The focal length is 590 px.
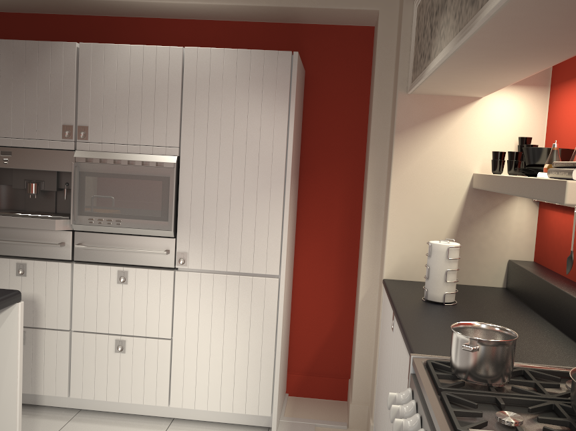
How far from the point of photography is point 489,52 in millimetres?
2031

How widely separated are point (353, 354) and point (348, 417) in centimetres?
40

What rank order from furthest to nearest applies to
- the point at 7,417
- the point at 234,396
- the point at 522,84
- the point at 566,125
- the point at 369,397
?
the point at 369,397
the point at 234,396
the point at 522,84
the point at 566,125
the point at 7,417

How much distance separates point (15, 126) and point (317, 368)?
100 inches

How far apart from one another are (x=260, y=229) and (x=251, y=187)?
249mm

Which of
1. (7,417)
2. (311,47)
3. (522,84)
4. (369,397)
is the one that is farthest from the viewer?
(311,47)

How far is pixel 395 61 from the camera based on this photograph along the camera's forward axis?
11.5 feet

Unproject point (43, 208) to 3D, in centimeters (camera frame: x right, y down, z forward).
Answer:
(-155, -4, 374)

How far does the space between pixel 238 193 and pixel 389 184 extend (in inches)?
34.4

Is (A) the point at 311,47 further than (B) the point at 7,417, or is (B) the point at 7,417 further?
(A) the point at 311,47

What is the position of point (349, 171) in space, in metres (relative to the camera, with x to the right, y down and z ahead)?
(0.42, -0.30, 4.08)

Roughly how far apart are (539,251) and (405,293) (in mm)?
823

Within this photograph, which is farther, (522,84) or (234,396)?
(234,396)

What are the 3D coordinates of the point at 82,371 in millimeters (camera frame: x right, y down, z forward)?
(-1246, 946, 3592)

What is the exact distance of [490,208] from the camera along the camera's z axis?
10.9 ft

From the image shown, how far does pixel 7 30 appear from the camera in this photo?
165 inches

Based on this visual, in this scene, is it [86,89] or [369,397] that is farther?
[369,397]

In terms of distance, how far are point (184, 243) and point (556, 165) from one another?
6.75ft

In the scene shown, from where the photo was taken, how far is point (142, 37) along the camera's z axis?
4118mm

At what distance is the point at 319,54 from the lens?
4027 millimetres

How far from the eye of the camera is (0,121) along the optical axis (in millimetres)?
3497

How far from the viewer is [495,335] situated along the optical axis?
6.32 feet

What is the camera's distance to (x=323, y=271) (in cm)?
416
